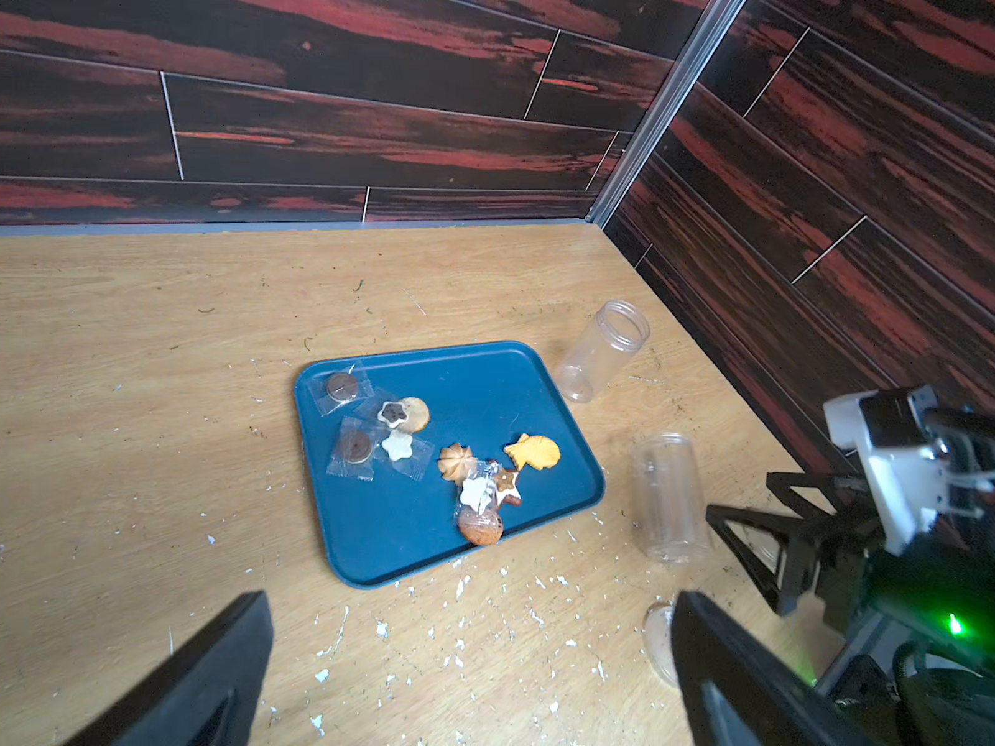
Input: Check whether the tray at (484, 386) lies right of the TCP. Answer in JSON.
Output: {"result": true}
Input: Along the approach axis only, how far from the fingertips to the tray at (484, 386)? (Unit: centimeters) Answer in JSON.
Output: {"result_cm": 38.7}
